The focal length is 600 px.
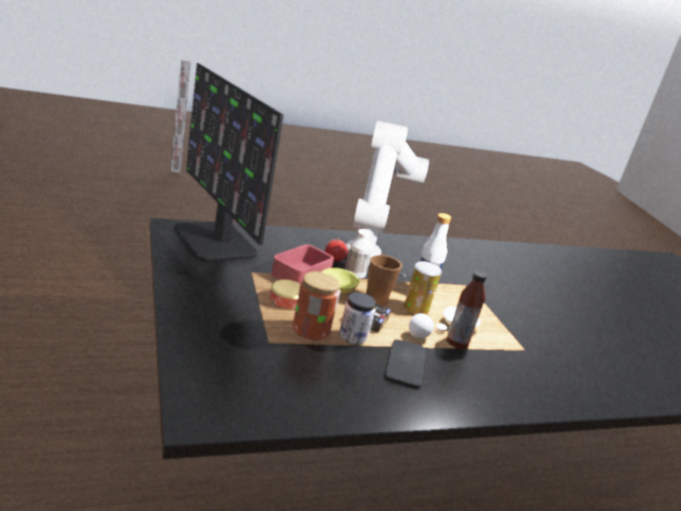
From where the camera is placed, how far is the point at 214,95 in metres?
1.556

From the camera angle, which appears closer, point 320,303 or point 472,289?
point 320,303

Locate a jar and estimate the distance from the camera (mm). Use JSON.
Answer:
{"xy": [316, 306], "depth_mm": 1248}

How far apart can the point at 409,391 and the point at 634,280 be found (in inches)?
47.30

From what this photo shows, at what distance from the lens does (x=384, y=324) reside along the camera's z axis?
1403mm

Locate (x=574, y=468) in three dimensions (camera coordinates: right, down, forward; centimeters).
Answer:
(81.2, 74.2, 207.8)

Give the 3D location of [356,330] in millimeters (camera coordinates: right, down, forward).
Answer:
(36, 162, 1287)

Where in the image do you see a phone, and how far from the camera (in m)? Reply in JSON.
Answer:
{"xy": [405, 363], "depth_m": 1.266}

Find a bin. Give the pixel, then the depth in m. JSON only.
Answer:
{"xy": [300, 261], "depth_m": 1.615}

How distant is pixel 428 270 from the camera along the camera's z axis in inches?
56.69

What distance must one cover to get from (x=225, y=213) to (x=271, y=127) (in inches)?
13.89

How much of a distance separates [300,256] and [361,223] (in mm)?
193

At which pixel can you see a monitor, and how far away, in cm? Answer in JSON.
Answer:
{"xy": [230, 165], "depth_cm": 150.6}

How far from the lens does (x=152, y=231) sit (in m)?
1.612

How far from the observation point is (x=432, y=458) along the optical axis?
6.505ft

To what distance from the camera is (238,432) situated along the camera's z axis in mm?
994

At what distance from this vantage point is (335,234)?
1851mm

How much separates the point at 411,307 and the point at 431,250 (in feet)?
0.500

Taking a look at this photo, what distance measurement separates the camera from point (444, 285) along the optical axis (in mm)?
1673

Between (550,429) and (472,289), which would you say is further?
(472,289)

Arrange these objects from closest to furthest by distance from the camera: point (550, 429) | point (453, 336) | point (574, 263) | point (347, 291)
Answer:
1. point (550, 429)
2. point (453, 336)
3. point (347, 291)
4. point (574, 263)
